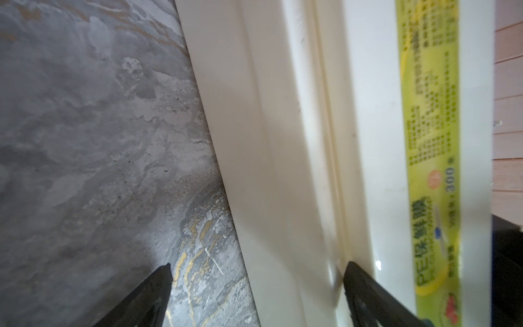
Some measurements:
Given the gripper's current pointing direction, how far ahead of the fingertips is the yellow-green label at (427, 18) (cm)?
1.9 cm
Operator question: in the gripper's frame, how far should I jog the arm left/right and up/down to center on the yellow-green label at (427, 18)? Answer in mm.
right by 62 mm, up by 103 mm
